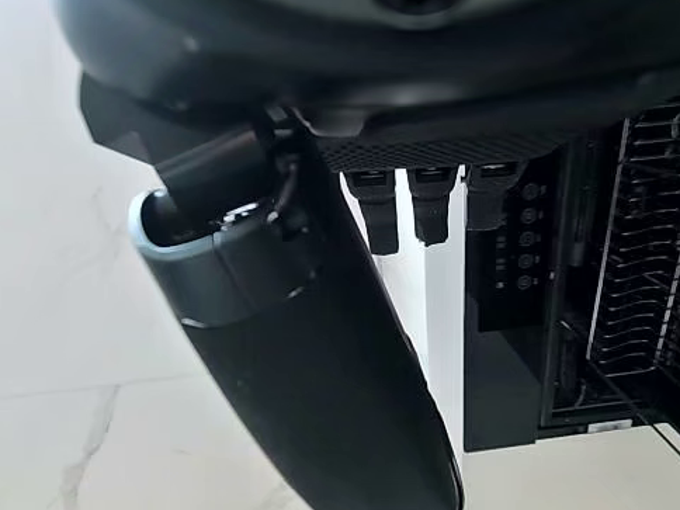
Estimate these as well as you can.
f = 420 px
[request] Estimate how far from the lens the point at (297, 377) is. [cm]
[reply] Roughly 6.6 cm.
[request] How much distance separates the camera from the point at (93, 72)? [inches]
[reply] It's about 2.1 in away.
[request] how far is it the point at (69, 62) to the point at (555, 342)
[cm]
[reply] Around 92.8 cm.
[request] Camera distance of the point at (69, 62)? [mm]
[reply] About 820 mm from the camera.
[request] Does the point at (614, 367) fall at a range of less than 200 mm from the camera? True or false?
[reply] false
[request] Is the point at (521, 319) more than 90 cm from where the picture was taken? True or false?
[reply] false
